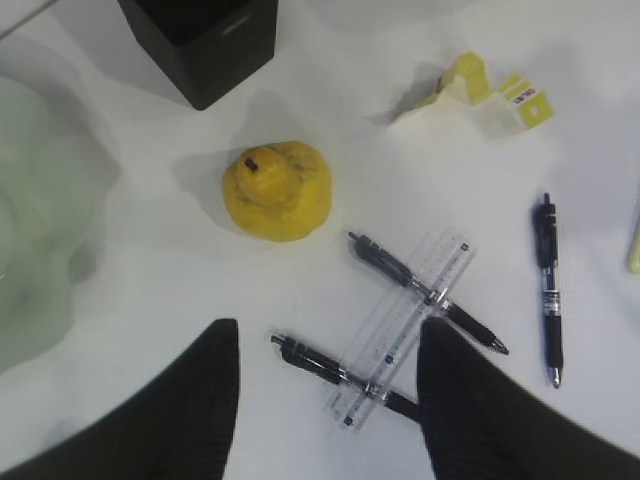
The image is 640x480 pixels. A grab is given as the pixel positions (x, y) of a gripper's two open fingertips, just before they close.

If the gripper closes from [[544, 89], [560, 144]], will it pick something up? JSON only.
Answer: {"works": false, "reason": "slips"}

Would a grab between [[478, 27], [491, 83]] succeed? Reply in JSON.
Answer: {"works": false, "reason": "finger_hits_object"}

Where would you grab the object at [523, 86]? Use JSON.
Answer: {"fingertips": [[492, 65], [546, 145]]}

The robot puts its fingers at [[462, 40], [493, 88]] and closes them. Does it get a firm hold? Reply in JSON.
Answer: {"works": false, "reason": "slips"}

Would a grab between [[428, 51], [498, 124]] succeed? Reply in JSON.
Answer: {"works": true}

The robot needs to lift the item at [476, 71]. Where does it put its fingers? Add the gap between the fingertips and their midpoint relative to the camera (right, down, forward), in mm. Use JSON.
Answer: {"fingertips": [[452, 111], [461, 51]], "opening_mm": 49, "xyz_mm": [106, -110, 381]}

